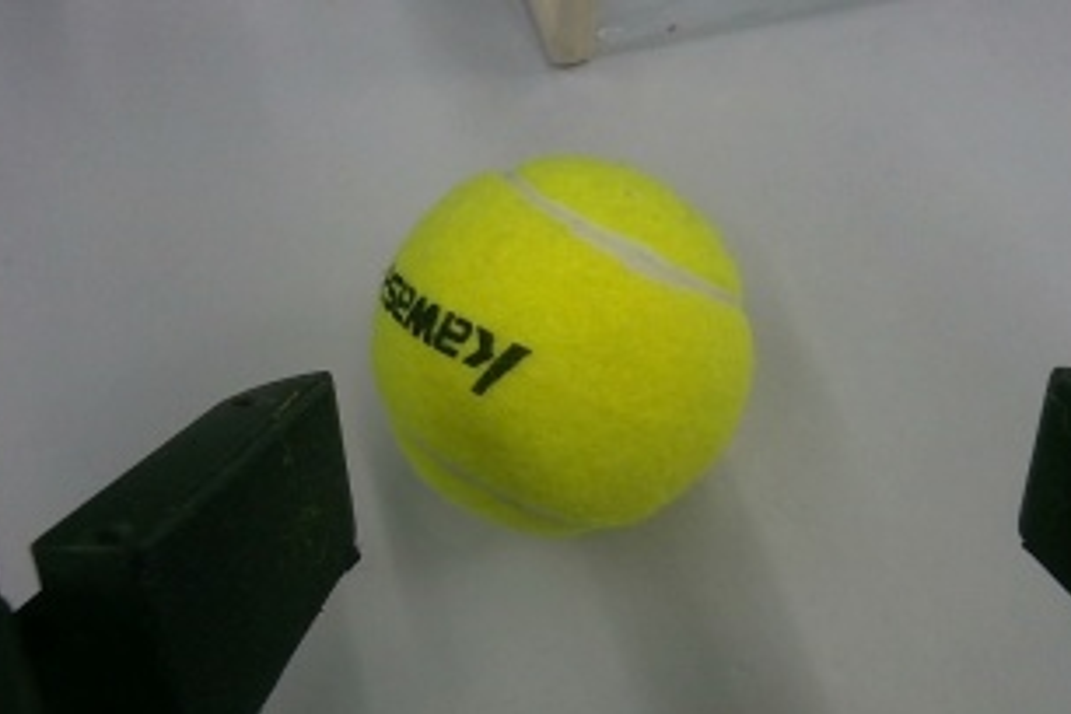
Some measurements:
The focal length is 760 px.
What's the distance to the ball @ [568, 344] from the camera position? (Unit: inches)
Roughly 4.3 in.
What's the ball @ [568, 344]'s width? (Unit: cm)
roughly 6.0 cm
